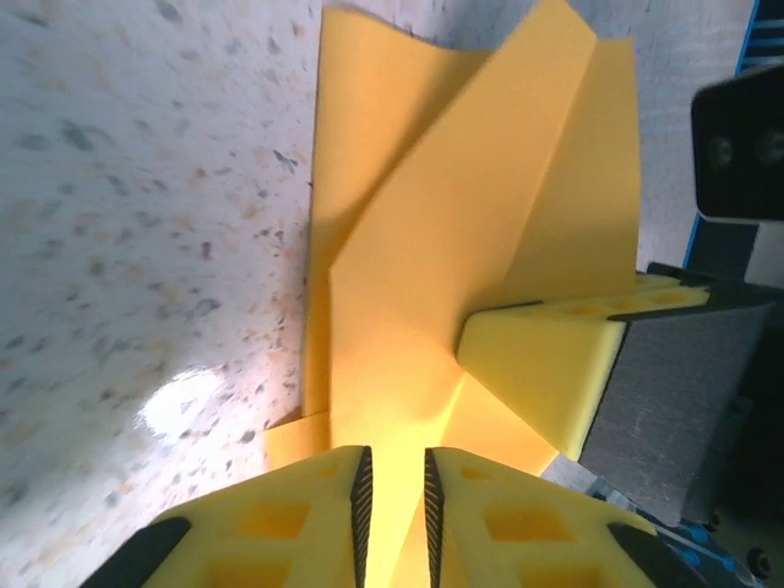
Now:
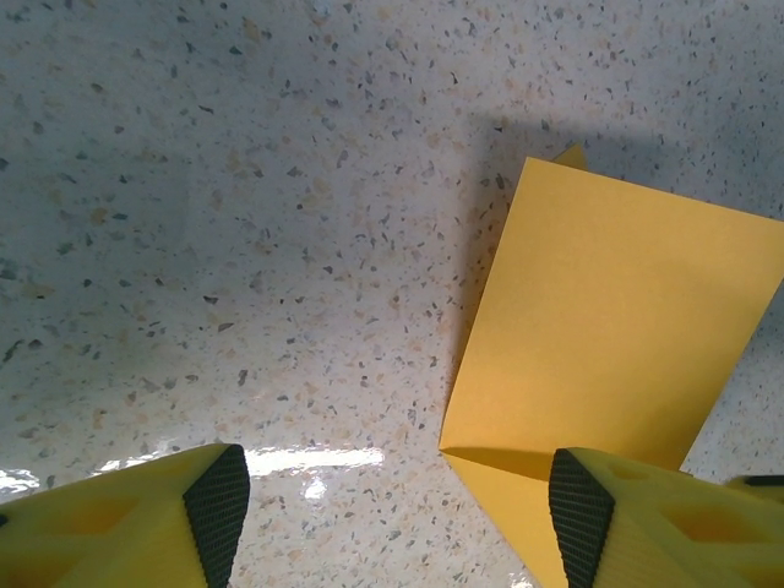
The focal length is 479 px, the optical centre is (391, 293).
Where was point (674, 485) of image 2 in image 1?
on the gripper
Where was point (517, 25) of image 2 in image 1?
out of view
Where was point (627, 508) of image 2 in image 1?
on the gripper
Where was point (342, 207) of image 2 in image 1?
out of view
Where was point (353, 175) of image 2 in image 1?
out of view
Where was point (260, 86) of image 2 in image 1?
out of view
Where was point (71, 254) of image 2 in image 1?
out of view
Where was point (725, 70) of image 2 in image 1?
out of view
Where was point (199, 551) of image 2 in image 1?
on the gripper
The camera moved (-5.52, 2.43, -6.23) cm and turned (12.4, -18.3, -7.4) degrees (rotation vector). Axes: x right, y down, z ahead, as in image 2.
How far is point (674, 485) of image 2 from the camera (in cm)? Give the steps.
Match in image 1: it moves with the camera, so can't triangulate
Depth ≈ 7.2 cm
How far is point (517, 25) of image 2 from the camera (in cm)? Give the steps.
Match in image 1: out of view, so can't triangulate
Depth ≈ 14.5 cm
